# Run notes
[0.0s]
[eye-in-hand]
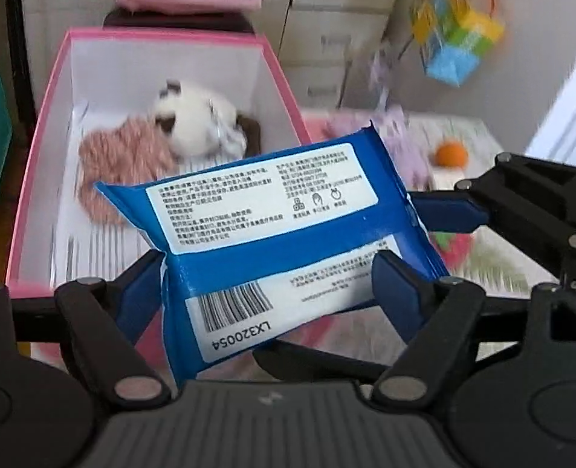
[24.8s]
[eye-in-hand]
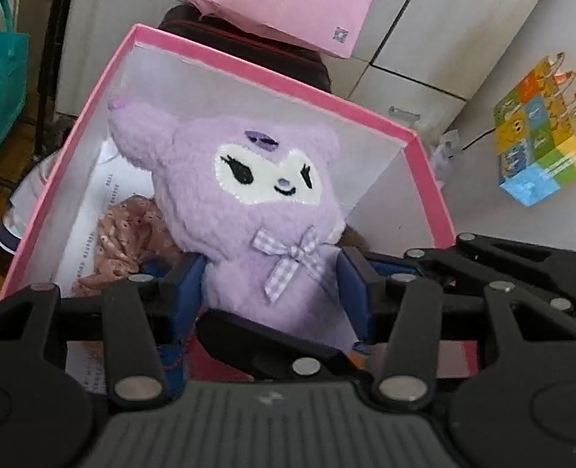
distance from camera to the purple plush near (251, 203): 15.1 cm
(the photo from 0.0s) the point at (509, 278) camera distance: 44.0 cm
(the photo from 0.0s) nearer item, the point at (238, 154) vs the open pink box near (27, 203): the open pink box near (27, 203)
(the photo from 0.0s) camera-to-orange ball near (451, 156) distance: 51.0 cm
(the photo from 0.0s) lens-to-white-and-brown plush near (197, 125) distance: 40.0 cm
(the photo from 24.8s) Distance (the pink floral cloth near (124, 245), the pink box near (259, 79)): 12.9 cm
